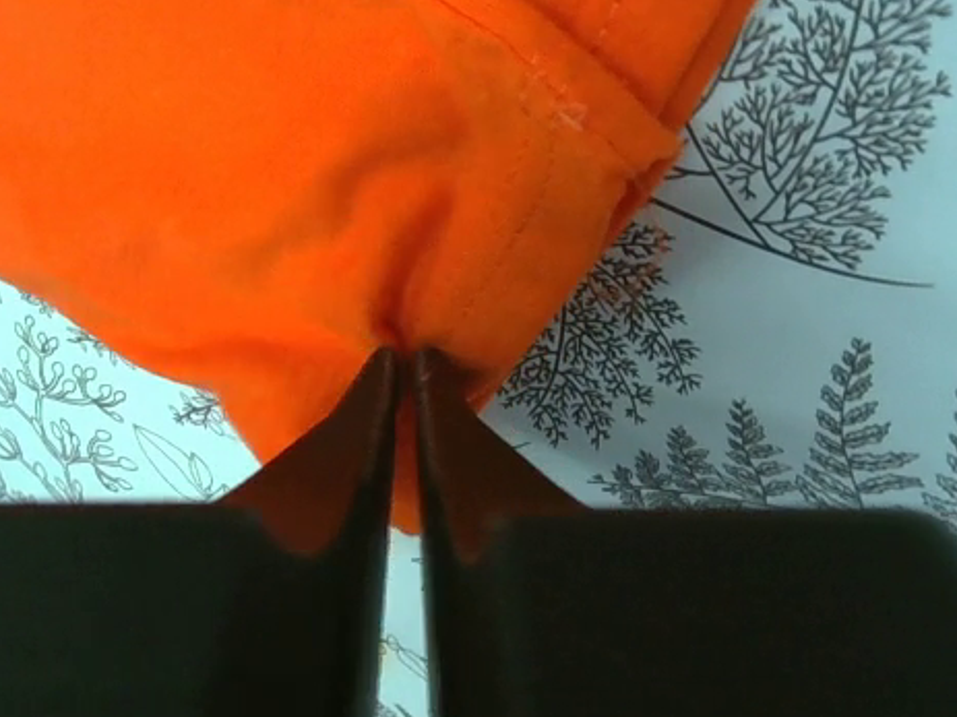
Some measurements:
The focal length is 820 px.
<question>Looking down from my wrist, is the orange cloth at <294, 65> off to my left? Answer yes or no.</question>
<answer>yes</answer>
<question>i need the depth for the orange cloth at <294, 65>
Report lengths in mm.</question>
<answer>around 130 millimeters</answer>
